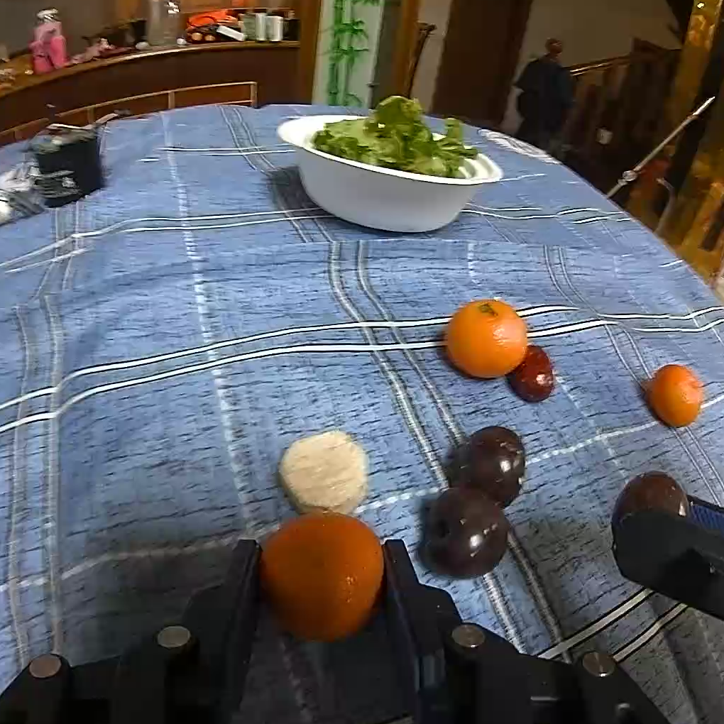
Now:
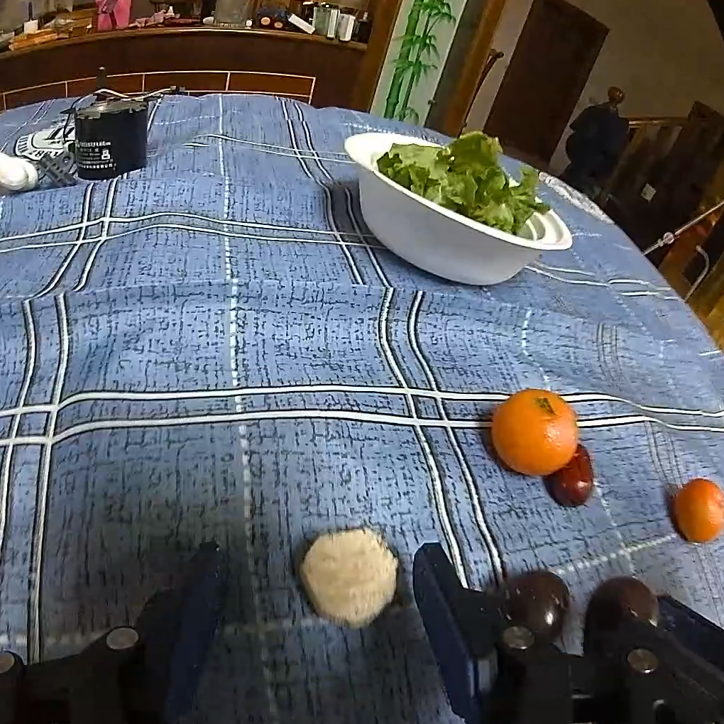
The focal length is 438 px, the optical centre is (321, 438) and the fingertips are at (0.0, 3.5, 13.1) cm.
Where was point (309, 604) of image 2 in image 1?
[292, 504]
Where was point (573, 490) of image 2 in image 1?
[534, 384]
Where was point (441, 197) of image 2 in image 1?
[374, 160]
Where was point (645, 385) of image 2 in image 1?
[604, 297]
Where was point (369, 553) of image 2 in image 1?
[339, 448]
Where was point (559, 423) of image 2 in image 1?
[504, 322]
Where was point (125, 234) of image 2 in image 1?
[96, 244]
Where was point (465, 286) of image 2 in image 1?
[410, 234]
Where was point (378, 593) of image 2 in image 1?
[351, 480]
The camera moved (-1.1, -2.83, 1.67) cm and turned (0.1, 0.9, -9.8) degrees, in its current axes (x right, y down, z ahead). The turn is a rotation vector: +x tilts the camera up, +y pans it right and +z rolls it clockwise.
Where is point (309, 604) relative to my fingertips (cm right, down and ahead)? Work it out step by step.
In image 1: (292, 504)
Lens distortion: too large to triangulate
Estimated depth ≈ 12.2 cm
Right of the camera ≈ -0.3 cm
Down from the camera ≈ 4.9 cm
From the fingertips = (right, down, depth) − fingertips = (-0.3, 4.9, 12.2) − (0.0, 3.5, 13.1) = (-0.3, 1.4, -0.9) cm
Is that point where the fingertips would close? maybe
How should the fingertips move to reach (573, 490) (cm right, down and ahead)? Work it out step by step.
In image 1: (534, 384)
Lens distortion: too large to triangulate
Estimated depth ≈ 15.4 cm
Right of the camera ≈ 10.1 cm
Down from the camera ≈ 2.1 cm
From the fingertips = (right, down, depth) − fingertips = (10.1, 2.1, 15.4) − (0.0, 3.5, 13.1) = (10.1, -1.4, 2.3) cm
Is that point where the fingertips would close? no
